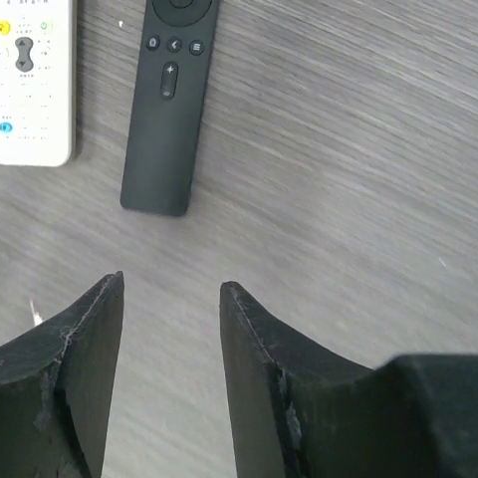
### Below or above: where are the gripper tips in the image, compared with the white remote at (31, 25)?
Below.

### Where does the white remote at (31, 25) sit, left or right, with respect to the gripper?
Left.

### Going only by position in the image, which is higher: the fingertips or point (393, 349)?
The fingertips.

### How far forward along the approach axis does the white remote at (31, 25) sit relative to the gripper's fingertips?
15.1 cm.

